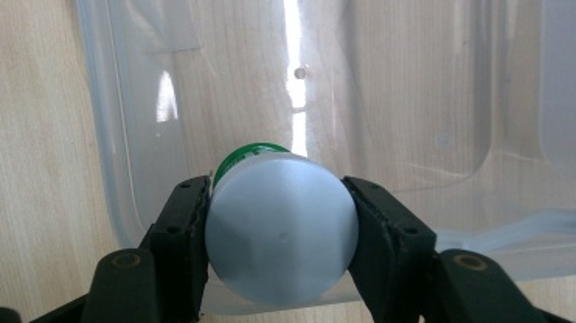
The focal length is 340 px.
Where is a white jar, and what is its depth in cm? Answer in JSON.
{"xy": [280, 235], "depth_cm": 8.6}
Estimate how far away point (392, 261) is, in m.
0.072
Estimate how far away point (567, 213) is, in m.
0.202
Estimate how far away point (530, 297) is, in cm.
20.9
